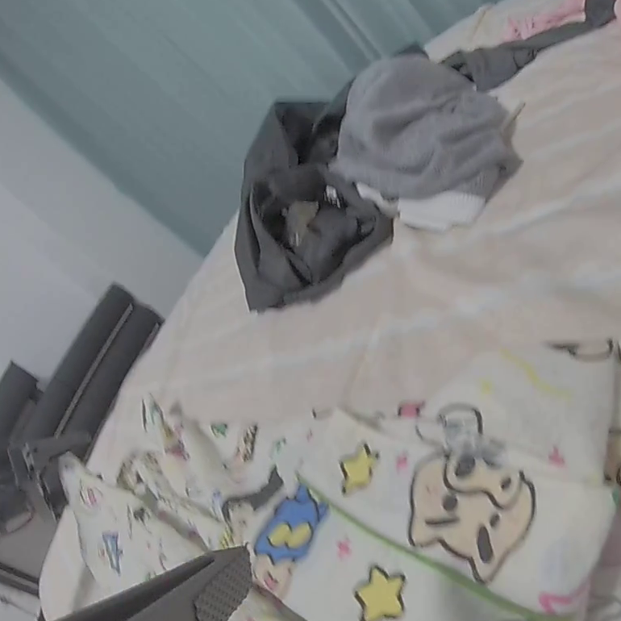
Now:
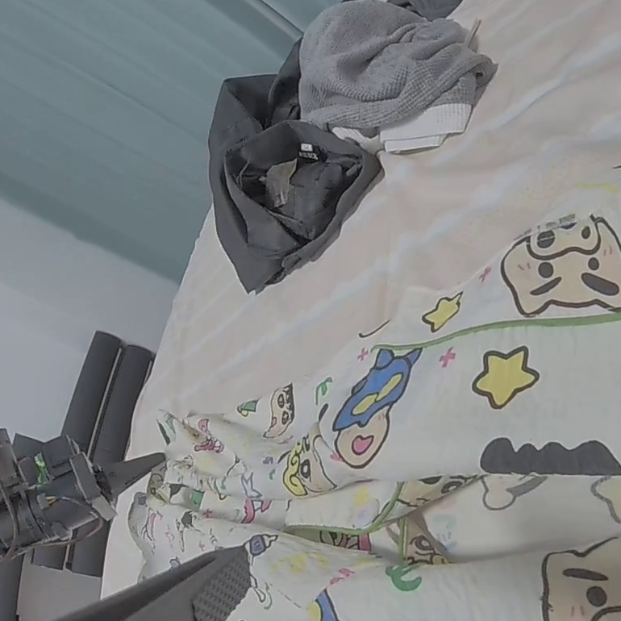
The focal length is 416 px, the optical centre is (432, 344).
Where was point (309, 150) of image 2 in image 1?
[333, 195]
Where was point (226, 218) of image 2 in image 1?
[244, 238]
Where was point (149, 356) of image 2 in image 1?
[156, 322]
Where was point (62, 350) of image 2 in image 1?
[76, 292]
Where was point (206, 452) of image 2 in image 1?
[174, 456]
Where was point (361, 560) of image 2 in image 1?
[267, 615]
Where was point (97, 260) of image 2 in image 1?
[130, 216]
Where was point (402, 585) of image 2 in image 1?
out of view
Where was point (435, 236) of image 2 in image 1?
[412, 330]
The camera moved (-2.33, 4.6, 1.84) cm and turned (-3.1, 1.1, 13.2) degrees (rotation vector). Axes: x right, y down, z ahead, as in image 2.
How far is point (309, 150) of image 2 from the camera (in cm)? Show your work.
Same point in image 1: (333, 195)
Lens distortion: too large to triangulate
Depth by eye ≈ 37.5 cm
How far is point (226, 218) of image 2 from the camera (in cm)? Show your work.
Same point in image 1: (244, 238)
Lens distortion: too large to triangulate
Depth by eye ≈ 39.1 cm
